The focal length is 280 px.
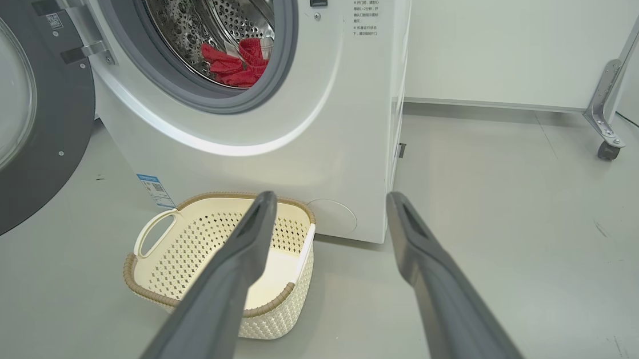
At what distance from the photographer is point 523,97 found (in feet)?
2.908

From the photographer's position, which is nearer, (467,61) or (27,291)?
(27,291)

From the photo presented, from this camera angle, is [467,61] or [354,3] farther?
[467,61]

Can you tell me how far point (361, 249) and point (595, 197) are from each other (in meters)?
0.608

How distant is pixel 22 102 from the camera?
0.381 meters

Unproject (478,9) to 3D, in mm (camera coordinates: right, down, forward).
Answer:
(438, -468, 782)

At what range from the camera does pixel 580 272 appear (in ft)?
1.702

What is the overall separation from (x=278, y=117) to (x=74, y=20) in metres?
0.344

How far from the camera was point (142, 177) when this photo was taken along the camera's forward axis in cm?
64.5

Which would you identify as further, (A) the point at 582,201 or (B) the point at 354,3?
(A) the point at 582,201

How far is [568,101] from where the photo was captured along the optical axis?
0.852 m

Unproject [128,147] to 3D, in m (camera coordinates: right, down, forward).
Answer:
(-0.406, -0.068, 0.592)

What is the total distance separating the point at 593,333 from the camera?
0.430 metres

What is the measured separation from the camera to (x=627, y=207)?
63.7cm

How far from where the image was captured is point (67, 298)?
0.557 metres

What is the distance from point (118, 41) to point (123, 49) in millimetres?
12

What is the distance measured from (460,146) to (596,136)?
45.2 cm

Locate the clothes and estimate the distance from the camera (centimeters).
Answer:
(236, 63), 53.3 centimeters
